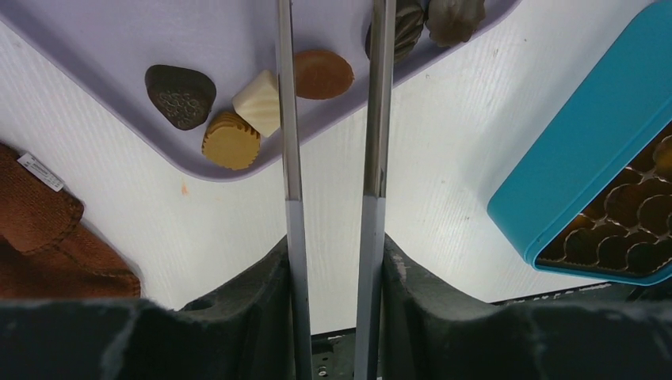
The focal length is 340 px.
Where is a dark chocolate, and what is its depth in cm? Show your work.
Pixel: (181, 89)
Edge pixels: (168, 120), (186, 68)
Apparent size = √((186 − 168)² + (120 − 68)²) = 55 px
Real size ≈ 2.7 cm
Depth = focal length × real size ÷ apparent size = 340 × 2.7 ÷ 55 = 16.7 cm
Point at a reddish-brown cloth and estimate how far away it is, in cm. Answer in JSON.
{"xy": [59, 264], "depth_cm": 22.3}
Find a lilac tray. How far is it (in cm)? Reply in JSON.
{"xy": [104, 39], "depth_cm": 15.7}
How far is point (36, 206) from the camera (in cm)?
18.5
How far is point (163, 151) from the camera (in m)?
0.18
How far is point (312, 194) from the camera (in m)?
0.24
